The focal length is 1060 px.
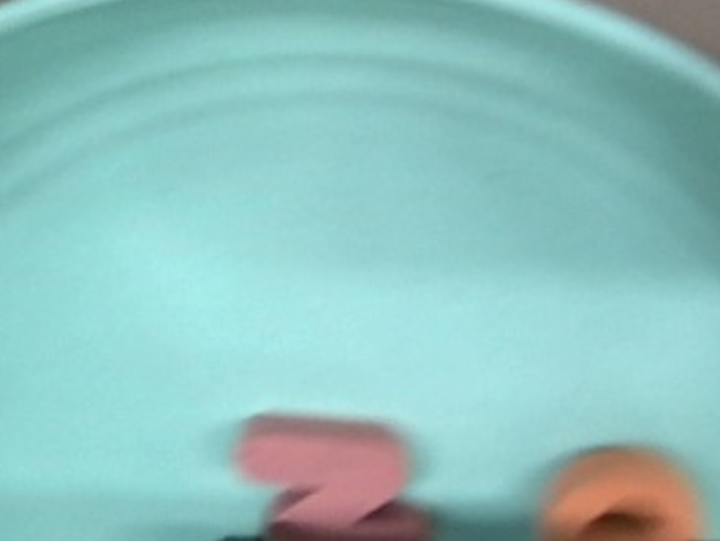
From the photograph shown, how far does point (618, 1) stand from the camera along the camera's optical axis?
15.0 cm

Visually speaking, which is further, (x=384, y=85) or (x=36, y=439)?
(x=36, y=439)

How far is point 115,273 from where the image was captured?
0.522ft

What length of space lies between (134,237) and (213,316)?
1.6cm

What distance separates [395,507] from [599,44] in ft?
0.26

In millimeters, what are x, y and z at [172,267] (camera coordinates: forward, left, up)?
(159, 26, 1)

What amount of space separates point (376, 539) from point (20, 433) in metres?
0.06

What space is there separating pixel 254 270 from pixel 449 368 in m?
0.03

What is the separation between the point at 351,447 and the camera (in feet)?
0.54

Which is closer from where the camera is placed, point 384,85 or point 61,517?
point 384,85

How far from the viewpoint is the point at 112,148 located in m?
0.15

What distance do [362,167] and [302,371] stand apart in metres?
0.03

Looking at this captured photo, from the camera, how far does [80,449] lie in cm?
16.9

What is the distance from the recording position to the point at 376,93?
146 mm

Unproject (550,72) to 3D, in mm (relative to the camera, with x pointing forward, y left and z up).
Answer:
(139, -26, 27)

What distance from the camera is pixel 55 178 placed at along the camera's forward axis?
153 mm

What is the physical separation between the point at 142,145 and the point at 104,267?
0.02 metres

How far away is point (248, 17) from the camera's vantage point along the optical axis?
13.9 centimetres

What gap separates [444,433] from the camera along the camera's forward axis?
16.5 cm

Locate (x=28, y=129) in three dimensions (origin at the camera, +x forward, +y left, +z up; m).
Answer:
(0.148, 0.043, 0.019)
